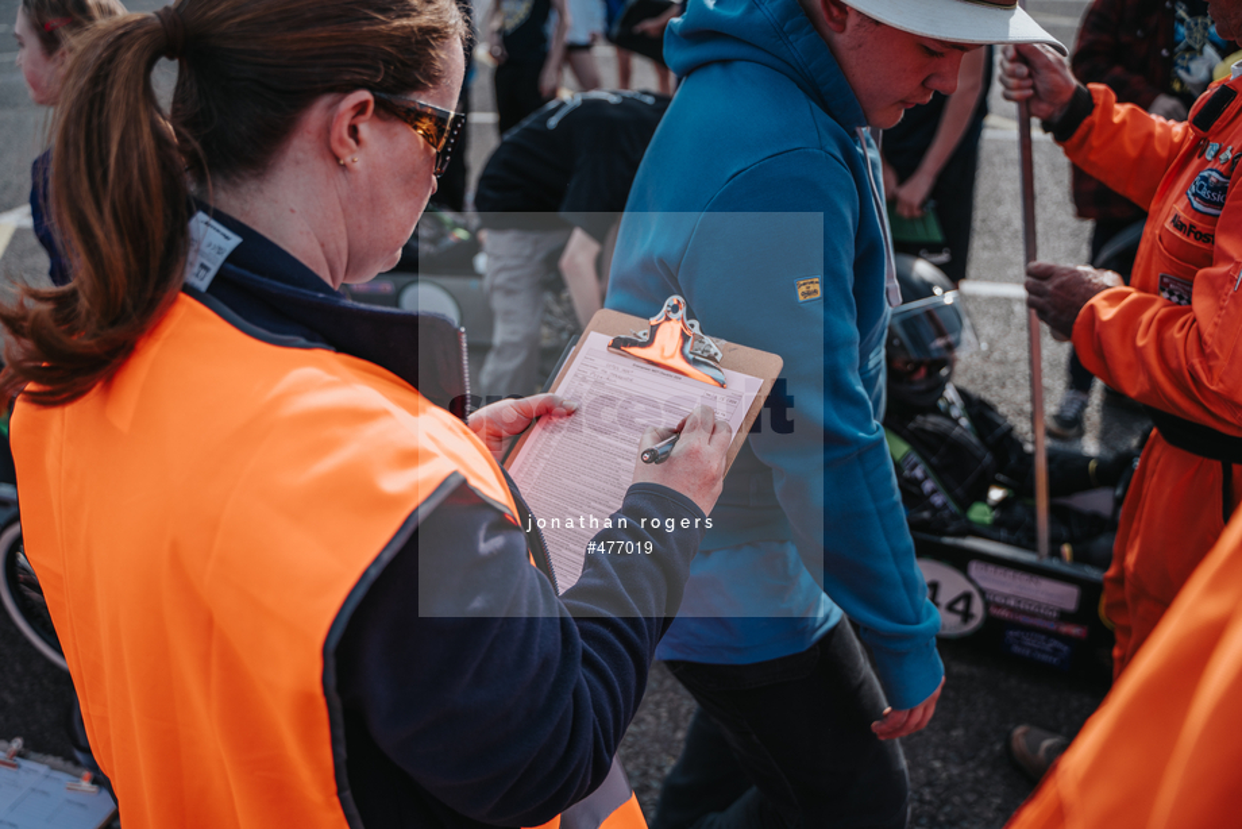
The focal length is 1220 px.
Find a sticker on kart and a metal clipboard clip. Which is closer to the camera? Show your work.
Sticker on kart: pixel (953, 598), depth ≈ 213.0 cm
Metal clipboard clip: pixel (674, 344), depth ≈ 119.0 cm
Depths: 119.0 < 213.0
Closer to the camera: metal clipboard clip
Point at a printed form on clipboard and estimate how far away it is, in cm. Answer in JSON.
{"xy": [621, 412], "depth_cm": 118.0}
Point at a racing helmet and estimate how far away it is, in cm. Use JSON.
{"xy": [925, 334], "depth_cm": 221.7}
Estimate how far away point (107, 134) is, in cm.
88.0
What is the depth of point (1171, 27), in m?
2.456
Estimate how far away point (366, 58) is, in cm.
92.2
